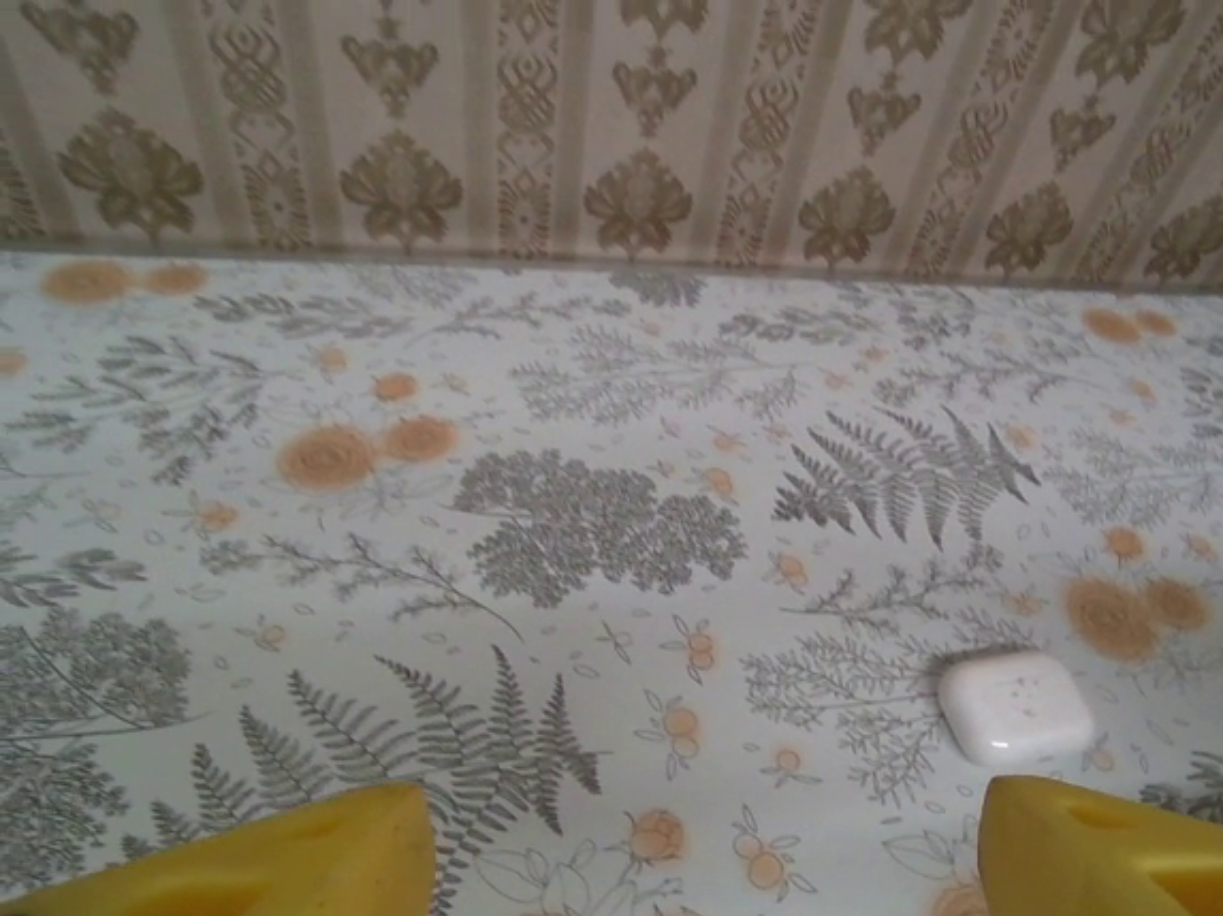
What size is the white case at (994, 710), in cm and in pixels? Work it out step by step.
Real size ≈ 5.6 cm
Opposite edges: (946, 723), (1079, 690)
Apparent size = sqrt((1079 - 946)^2 + (723 - 690)^2) = 137 px
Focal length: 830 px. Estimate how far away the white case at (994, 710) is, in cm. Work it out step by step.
Depth = focal length * real size / apparent size = 830 * 5.6 / 137 = 33.9 cm
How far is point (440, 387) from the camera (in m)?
0.416
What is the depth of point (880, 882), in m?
0.288
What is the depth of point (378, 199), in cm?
49.2
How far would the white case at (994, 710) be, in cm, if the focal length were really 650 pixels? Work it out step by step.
Depth = focal length * real size / apparent size = 650 * 5.6 / 137 = 26.6 cm
